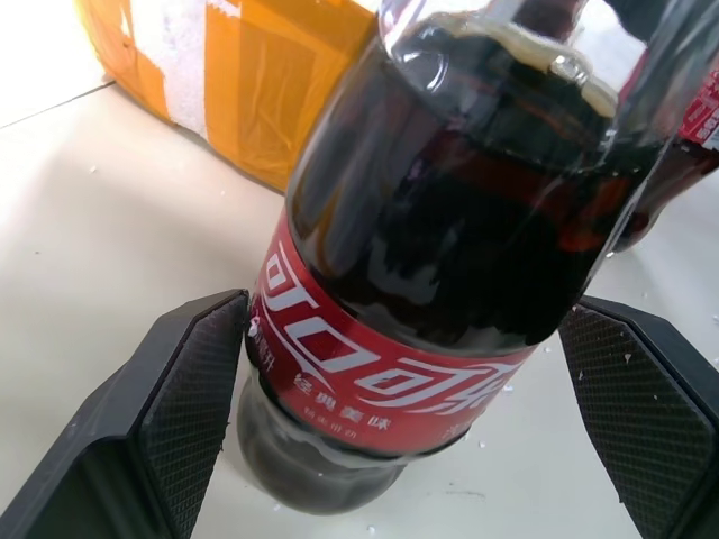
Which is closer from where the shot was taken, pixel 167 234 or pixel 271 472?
pixel 271 472

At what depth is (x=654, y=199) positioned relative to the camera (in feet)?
0.703

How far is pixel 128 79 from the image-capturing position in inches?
8.10

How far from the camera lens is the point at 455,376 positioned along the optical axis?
6.9 centimetres

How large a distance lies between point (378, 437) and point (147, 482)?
1.48 inches

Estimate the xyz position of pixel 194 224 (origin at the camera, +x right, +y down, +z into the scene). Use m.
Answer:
(-0.068, -0.020, 0.184)

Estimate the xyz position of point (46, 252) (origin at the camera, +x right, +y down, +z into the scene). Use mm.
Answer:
(-113, -7, 159)

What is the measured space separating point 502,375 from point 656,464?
0.025 meters

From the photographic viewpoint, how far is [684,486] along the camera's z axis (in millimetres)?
61

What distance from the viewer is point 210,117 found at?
19.3cm

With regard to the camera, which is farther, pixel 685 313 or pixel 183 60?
pixel 685 313

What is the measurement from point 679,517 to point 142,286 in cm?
16.1

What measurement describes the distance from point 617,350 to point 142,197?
7.09 inches

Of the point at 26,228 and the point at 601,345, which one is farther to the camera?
the point at 26,228

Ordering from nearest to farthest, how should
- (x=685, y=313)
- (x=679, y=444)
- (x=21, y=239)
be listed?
(x=679, y=444)
(x=21, y=239)
(x=685, y=313)

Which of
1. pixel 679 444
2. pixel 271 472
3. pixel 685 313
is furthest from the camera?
pixel 685 313

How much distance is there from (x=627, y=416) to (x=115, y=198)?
0.620ft

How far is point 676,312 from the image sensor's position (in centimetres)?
22.7

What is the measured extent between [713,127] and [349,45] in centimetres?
16.0

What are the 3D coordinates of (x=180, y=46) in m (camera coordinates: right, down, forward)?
(-0.070, -0.089, 0.174)

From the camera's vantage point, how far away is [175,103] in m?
0.199

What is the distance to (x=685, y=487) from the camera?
0.198 ft

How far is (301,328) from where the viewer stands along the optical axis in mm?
71
